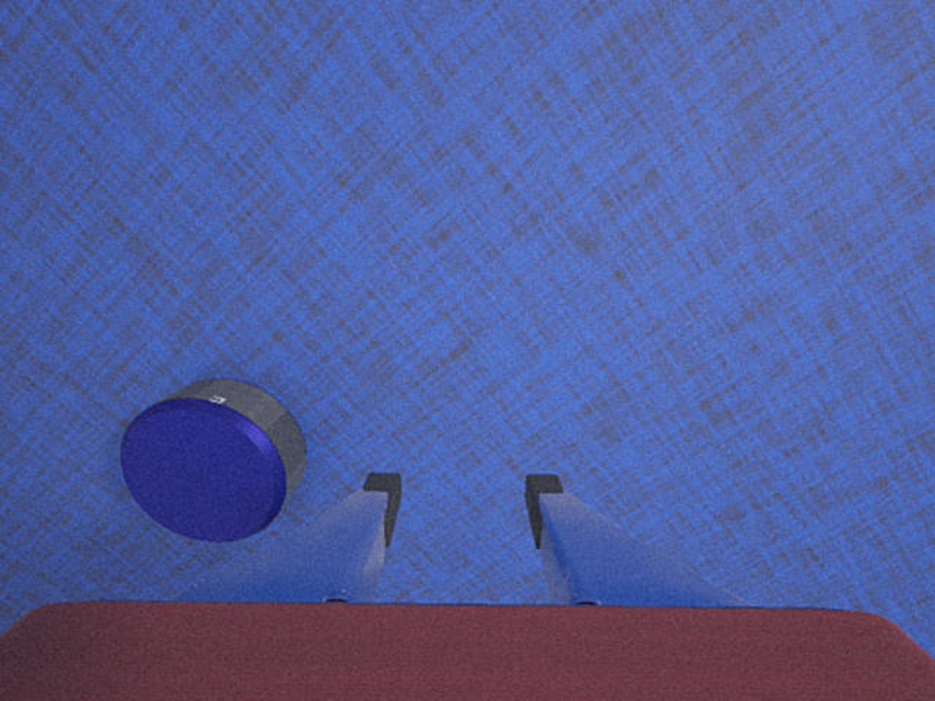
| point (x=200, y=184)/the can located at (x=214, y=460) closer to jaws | the can located at (x=214, y=460) |
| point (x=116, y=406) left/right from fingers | left by 19.9 cm |
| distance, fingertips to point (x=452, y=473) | 13.1 cm |
